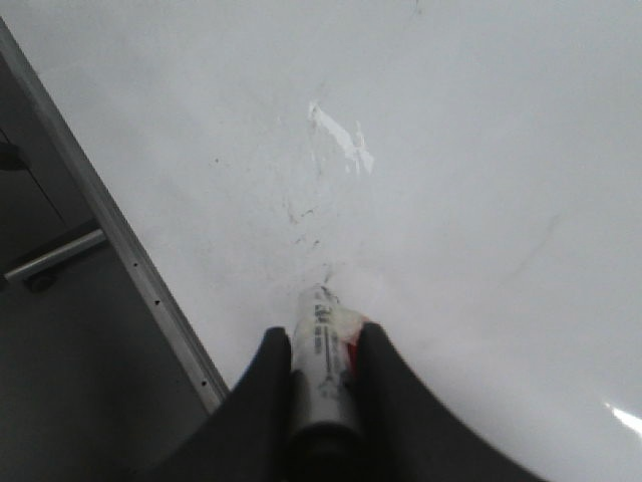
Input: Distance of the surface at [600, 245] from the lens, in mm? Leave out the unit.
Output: 186
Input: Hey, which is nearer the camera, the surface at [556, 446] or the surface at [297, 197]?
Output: surface at [556, 446]
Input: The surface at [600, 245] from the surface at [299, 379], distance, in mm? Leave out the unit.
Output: 140
